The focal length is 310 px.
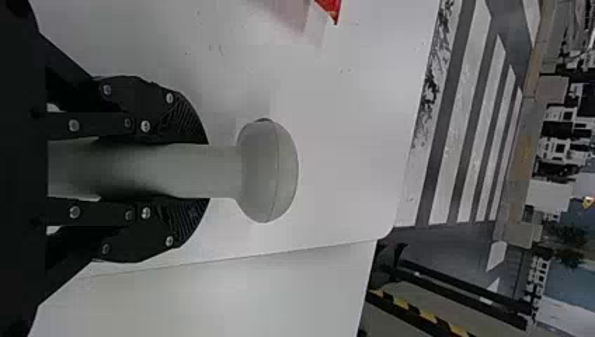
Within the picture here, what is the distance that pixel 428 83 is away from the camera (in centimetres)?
233.4

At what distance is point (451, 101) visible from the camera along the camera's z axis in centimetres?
273.5

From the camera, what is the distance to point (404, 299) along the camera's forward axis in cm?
212.9

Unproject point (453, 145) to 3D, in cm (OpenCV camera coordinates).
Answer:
(149.8, -21.6, 300.0)

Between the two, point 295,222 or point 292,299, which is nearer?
point 295,222

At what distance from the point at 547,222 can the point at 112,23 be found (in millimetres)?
13907

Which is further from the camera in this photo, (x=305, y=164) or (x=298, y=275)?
(x=298, y=275)

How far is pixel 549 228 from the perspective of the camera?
35.180ft

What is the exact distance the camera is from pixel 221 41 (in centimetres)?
24.1

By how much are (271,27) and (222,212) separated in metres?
0.172

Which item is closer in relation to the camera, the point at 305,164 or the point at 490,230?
the point at 305,164

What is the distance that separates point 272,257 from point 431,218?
2842 mm

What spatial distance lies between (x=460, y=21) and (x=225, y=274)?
3.025 metres

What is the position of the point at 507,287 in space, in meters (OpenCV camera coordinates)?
(5.568, 3.263, 8.205)

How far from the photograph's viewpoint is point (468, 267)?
4360mm

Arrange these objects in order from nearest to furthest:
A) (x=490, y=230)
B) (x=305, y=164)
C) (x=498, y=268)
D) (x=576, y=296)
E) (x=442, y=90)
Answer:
(x=305, y=164) < (x=442, y=90) < (x=490, y=230) < (x=498, y=268) < (x=576, y=296)

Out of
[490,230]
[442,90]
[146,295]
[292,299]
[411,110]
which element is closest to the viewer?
[146,295]

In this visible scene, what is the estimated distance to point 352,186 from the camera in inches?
16.32

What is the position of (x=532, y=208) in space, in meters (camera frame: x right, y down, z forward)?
(5.585, 1.005, 7.327)

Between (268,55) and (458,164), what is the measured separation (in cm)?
338.4

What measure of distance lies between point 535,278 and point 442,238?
10861 millimetres

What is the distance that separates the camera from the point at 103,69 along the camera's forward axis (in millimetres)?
188

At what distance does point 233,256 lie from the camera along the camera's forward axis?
11.44 inches
